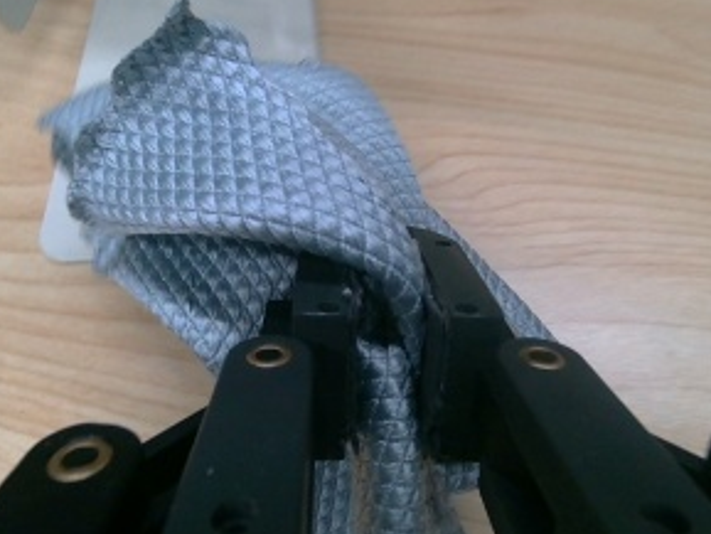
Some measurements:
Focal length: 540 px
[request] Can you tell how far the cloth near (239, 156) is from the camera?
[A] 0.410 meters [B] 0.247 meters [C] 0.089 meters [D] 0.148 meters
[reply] C
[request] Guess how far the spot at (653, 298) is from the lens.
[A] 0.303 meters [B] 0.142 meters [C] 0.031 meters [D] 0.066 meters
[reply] B
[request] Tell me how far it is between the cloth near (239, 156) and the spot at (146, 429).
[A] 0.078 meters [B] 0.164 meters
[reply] A
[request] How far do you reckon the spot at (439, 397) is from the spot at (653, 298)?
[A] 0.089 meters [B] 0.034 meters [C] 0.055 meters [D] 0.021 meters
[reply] A
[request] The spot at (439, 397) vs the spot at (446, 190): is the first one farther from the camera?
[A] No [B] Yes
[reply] A
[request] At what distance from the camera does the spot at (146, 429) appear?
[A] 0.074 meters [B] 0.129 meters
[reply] B
